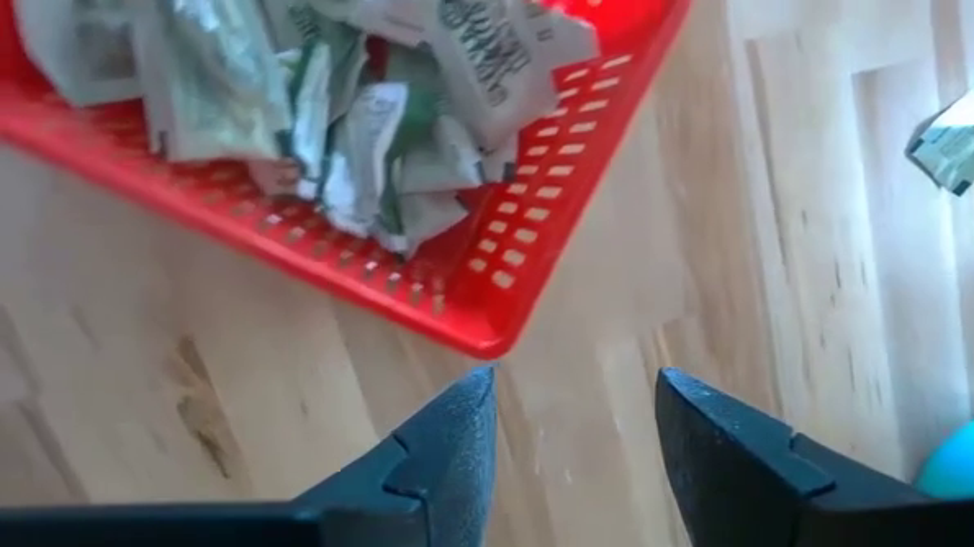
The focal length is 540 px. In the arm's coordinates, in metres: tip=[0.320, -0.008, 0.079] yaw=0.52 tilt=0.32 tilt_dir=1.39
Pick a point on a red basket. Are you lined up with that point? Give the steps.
Red basket: pixel (460, 293)
Where the gripper would land: (510, 317)
Gap right in the picture: about -0.020 m
Gap up in the picture: about 0.013 m
Picture right, in the arm's axes = (cos(yaw), sin(yaw)) = (cos(0.52), sin(0.52)) = (0.868, 0.497)
Picture up, in the arm's axes = (-sin(yaw), cos(yaw)) = (-0.497, 0.868)
Move = gap right * picture right + gap up * picture up = -0.020 * (0.868, 0.497) + 0.013 * (-0.497, 0.868) = (-0.024, 0.001) m
Target = tip + move = (0.320, -0.008) + (-0.024, 0.001) = (0.296, -0.007) m
Length of the move = sqrt((-0.024)^2 + 0.001^2) = 0.024 m
Lined up (within 0.02 m)? 0.024 >= 0.02, so no
